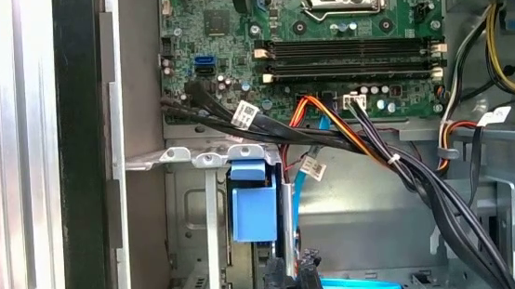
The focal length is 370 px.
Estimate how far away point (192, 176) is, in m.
0.332
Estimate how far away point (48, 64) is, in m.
0.331
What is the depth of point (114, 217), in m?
0.166
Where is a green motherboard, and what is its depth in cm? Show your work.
Pixel: (270, 39)
Edge pixels: (160, 11), (442, 11)
Apparent span = 442 - 160 = 282 px
True span: about 24.5 cm
Distance = focal length * true span / apparent span = 370 * 24.5 / 282 = 32.1 cm
